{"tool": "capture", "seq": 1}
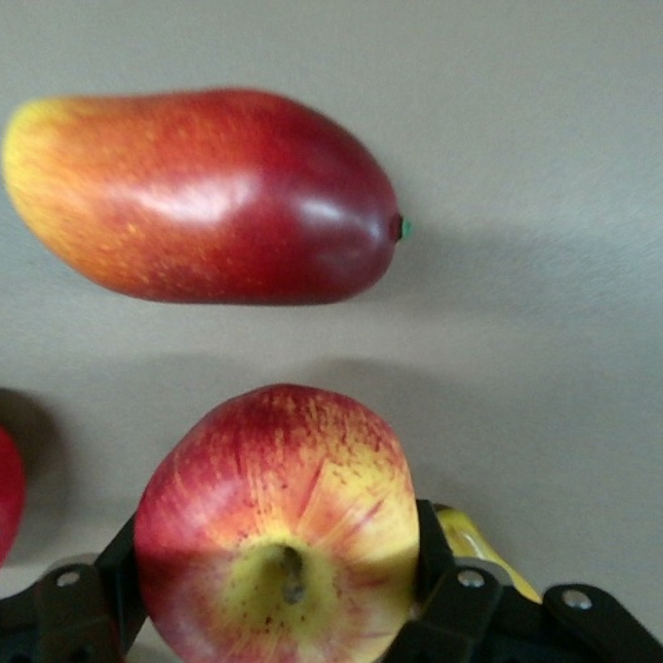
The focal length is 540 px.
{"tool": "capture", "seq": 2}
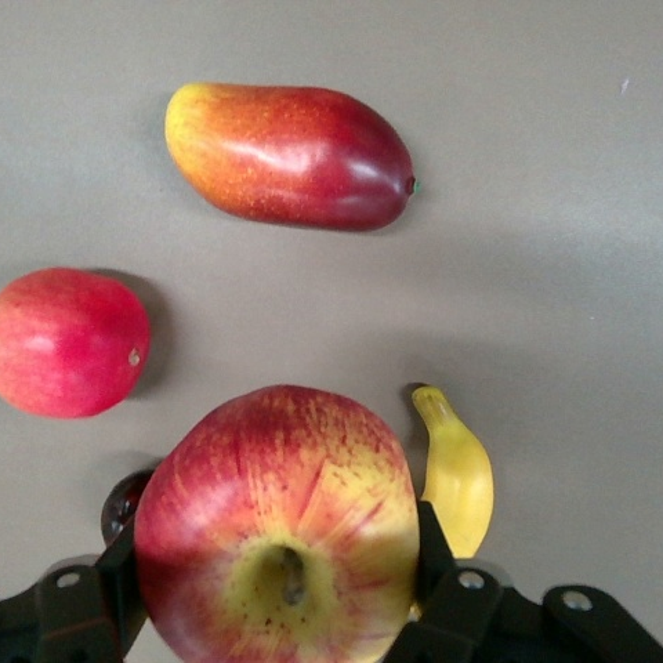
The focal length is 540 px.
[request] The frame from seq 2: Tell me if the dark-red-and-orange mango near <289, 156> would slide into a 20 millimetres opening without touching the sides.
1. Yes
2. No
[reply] 2
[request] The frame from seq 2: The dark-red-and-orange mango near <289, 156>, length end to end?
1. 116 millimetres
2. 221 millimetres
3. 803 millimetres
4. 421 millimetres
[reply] 1
